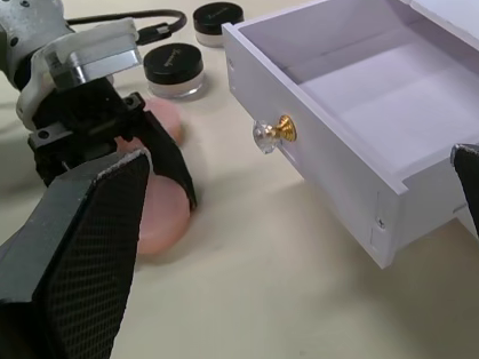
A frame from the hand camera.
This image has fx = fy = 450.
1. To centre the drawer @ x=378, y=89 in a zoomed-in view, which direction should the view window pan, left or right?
right
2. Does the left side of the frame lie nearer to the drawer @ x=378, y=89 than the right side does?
no
